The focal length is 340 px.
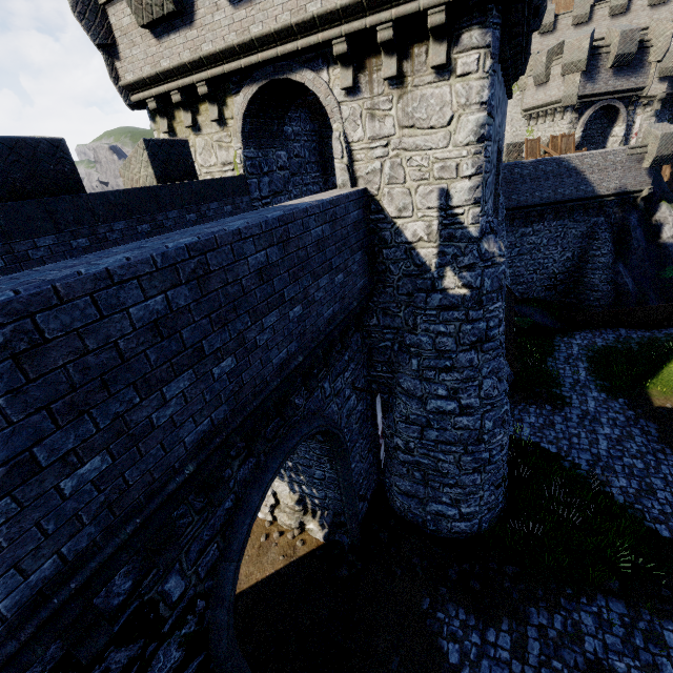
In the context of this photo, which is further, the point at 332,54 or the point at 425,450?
the point at 425,450

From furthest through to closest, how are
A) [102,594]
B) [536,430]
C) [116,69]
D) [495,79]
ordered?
1. [536,430]
2. [116,69]
3. [495,79]
4. [102,594]

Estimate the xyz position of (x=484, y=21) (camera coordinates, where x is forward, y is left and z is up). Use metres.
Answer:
(6.32, -2.78, 5.92)

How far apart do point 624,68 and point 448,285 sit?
26459mm

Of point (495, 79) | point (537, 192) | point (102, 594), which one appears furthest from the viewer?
point (537, 192)

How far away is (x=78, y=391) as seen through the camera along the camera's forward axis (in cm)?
300

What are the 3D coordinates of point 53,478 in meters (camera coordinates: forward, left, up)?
(2.89, 2.43, -1.22)

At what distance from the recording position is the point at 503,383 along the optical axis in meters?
9.80

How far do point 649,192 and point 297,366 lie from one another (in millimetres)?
27395

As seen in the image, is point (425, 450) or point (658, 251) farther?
point (658, 251)

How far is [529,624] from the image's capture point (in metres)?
9.05

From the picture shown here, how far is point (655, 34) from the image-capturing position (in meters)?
21.3

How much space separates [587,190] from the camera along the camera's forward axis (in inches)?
835

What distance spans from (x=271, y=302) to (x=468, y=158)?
552 cm

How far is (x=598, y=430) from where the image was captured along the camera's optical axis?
1452 centimetres

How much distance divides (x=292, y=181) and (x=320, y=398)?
34.0 ft

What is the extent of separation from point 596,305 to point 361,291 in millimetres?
23128

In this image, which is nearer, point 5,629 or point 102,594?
point 5,629

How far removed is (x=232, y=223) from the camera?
188 inches

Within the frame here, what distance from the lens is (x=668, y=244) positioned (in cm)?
2253

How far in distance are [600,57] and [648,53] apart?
3.18m

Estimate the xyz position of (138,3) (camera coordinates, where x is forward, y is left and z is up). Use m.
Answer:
(8.00, 4.71, 7.91)

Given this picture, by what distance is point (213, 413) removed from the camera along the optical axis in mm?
4500
